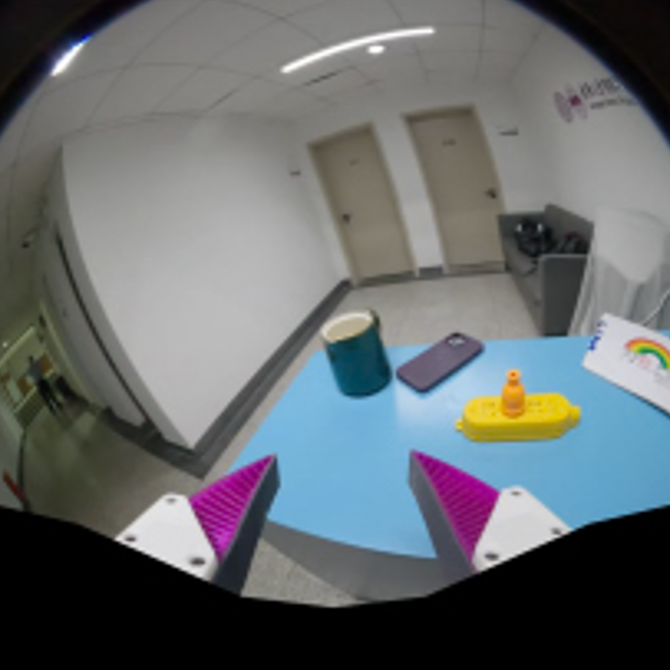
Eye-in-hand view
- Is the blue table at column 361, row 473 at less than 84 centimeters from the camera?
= yes
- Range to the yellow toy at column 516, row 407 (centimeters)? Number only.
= 29.1
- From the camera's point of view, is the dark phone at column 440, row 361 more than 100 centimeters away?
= no
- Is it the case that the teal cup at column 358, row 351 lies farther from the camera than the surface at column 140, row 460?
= no
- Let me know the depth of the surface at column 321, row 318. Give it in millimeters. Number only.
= 3335
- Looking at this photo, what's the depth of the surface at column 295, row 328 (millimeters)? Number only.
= 2952
